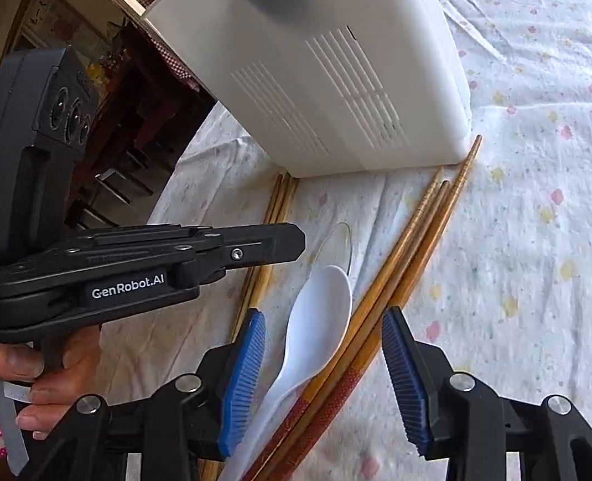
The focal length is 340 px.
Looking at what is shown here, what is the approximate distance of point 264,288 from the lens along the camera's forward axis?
0.219 m

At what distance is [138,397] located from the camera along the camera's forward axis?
24.8 cm

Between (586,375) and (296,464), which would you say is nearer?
(586,375)

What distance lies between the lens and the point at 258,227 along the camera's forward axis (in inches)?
6.59

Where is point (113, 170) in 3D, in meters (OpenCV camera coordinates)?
(-1.387, -0.523, 2.284)

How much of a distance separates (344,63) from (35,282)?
0.147 meters

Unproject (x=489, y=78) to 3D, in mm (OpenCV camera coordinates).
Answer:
(133, -113, 190)

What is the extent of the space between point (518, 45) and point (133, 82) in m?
2.182

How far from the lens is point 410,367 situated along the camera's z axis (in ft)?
0.279

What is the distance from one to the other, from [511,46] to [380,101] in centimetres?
15.1

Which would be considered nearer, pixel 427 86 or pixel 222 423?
pixel 222 423

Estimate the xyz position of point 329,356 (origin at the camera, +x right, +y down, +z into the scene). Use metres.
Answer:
(0.016, 0.058, 0.164)

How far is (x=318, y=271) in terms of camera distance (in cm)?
20.0

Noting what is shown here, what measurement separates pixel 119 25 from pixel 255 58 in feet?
9.457

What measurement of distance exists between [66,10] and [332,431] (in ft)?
12.009

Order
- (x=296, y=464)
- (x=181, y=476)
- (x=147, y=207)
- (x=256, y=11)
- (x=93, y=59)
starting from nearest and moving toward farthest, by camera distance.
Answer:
(x=181, y=476)
(x=256, y=11)
(x=296, y=464)
(x=147, y=207)
(x=93, y=59)

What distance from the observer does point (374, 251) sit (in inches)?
7.22

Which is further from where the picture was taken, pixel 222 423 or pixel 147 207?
pixel 147 207

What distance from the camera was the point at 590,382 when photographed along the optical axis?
0.289ft

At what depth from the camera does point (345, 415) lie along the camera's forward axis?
0.483 feet

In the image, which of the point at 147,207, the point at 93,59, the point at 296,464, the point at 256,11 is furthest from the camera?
the point at 93,59

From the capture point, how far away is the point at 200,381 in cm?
8.0

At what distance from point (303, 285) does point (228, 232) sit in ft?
0.203
